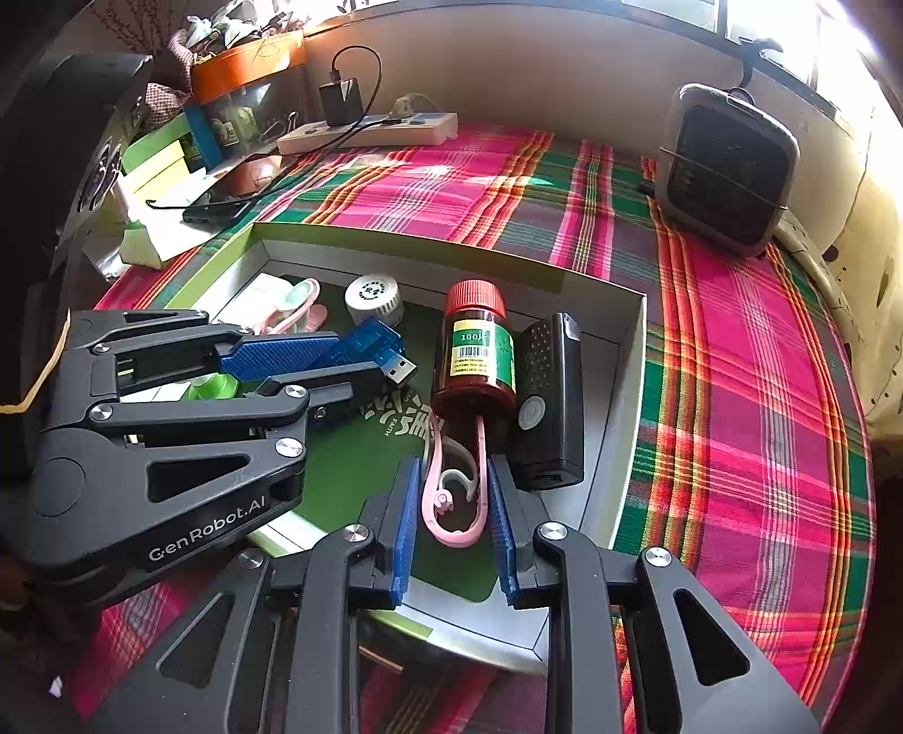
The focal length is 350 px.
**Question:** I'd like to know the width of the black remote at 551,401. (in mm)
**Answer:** 24 mm.

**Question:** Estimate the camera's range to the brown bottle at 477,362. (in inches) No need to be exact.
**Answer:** 5 in.

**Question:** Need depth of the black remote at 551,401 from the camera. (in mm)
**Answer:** 116 mm.

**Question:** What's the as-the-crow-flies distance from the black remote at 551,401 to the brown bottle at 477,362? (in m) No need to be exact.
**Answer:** 0.03 m.

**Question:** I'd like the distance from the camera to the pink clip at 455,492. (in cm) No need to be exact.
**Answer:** 12 cm.

